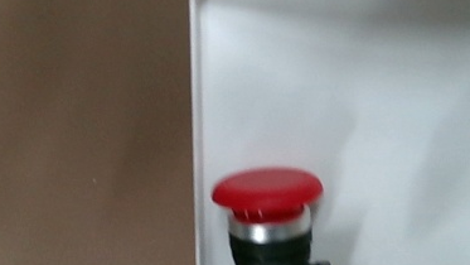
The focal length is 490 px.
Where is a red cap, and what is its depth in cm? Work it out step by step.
Position in the image: (262, 193)
Edge pixels: (212, 195), (319, 195)
Size in the image = 319 − 212 = 107 px
Physical size ≈ 5.0 cm
Depth = focal length × physical size ÷ size in the image = 490 × 5.0 ÷ 107 = 22.9 cm
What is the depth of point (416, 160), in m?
0.27
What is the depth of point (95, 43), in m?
0.34
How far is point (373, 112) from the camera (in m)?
0.27
